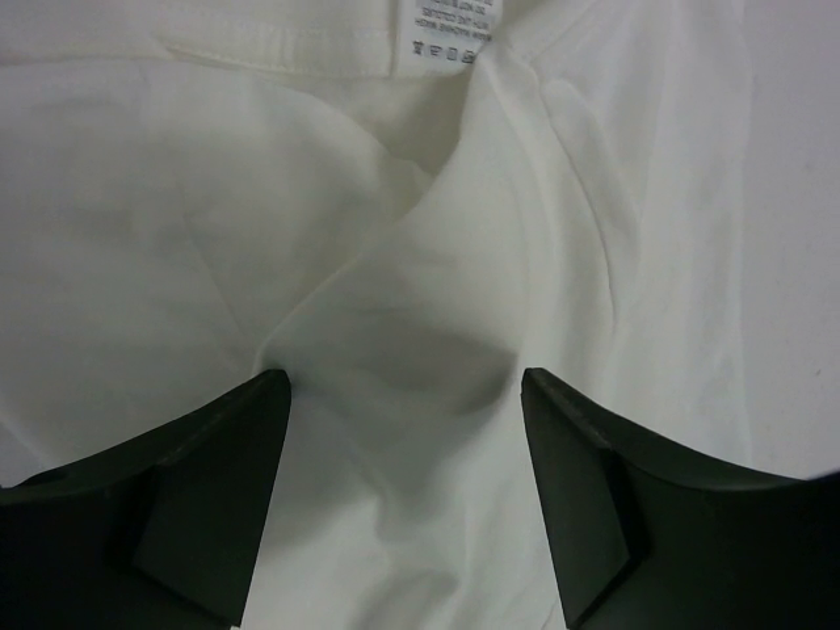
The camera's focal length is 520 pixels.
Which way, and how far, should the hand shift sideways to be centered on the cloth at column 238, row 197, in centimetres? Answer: The left/right gap between the gripper fingers and the cloth at column 238, row 197 measures 4.2 cm left.
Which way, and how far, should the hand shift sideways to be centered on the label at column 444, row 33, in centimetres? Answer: The left/right gap between the gripper fingers and the label at column 444, row 33 measures 1.1 cm right.
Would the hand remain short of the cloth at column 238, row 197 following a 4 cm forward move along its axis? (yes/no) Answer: no
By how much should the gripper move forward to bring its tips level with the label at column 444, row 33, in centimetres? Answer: In the gripper's forward direction, the gap from the tips to the label at column 444, row 33 measures 6.4 cm.
